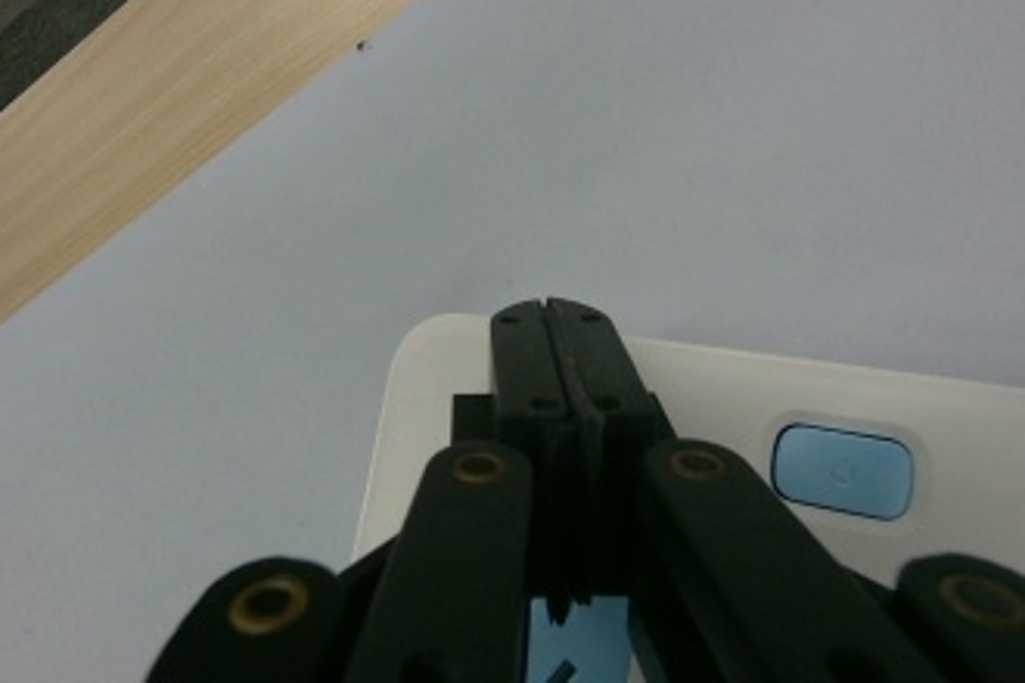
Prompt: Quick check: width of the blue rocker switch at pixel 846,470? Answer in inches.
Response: The blue rocker switch at pixel 846,470: about 0.5 inches.

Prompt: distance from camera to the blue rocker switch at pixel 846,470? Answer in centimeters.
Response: Its depth is about 9.6 centimeters.

